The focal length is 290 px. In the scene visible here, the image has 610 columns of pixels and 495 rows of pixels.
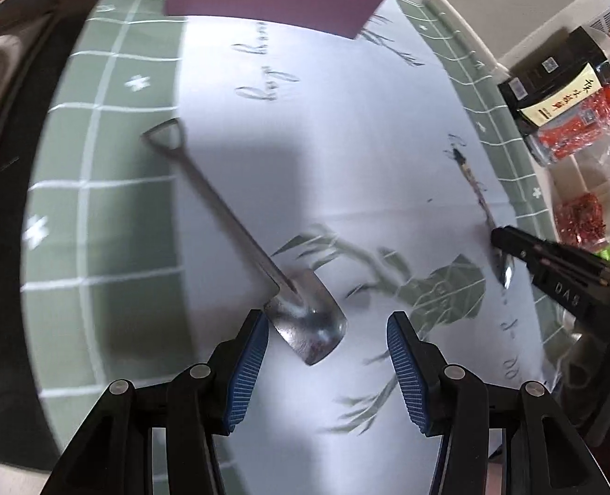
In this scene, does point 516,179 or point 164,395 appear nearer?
point 164,395

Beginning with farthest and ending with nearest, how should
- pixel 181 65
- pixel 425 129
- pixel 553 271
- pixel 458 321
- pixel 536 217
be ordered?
pixel 536 217 → pixel 425 129 → pixel 458 321 → pixel 181 65 → pixel 553 271

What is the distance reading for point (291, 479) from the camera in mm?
109

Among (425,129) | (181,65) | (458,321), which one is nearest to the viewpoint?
(181,65)

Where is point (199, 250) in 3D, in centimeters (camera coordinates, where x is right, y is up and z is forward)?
(-4.9, -0.1, 12.7)

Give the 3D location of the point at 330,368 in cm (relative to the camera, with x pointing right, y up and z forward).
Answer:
(1.2, -6.1, 13.5)

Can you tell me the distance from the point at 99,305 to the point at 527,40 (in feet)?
1.626

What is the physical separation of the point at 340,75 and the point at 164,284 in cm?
19.7

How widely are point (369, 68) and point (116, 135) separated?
0.212 metres

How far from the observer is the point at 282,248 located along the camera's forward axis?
0.467 feet

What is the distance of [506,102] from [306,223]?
1.186 feet

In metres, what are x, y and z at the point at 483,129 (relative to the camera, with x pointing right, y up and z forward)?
(0.212, 0.142, 0.274)

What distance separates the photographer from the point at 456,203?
8.12 inches

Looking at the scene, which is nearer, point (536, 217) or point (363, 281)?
point (363, 281)

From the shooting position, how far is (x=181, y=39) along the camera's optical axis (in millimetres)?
153

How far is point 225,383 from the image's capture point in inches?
2.95

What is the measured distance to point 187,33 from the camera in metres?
0.157

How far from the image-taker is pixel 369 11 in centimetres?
18.7

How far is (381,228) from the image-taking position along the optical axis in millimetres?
169

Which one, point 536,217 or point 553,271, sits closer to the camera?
point 553,271

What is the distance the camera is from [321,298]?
0.135 m

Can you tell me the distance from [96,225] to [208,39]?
0.507ft

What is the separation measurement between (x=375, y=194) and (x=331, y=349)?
0.099m
